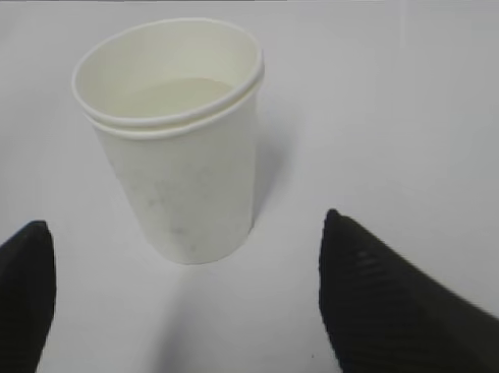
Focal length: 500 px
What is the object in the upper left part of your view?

A pale, empty-looking cup

For my lab report, what is the width of the cup seen at (x=175, y=137), in metres?

approx. 0.061 m

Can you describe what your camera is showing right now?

A pale, cup-shaped container with a rolled rim stands upright on a plain white or light grey surface. Two dark gripper fingers reach in from the lower left and lower right. Nothing is held between them.

Compute the depth of the cup seen at (x=175, y=137) in camera coordinates. In metres, please.

approx. 0.169 m

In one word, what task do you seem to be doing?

Grasping

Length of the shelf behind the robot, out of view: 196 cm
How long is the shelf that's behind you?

196 cm

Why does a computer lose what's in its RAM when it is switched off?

Ordinary RAM is volatile, so it needs constant power to hold its data.

wondering how long the cup seen at (x=175, y=137) is
In metres, please.

approx. 0.104 m

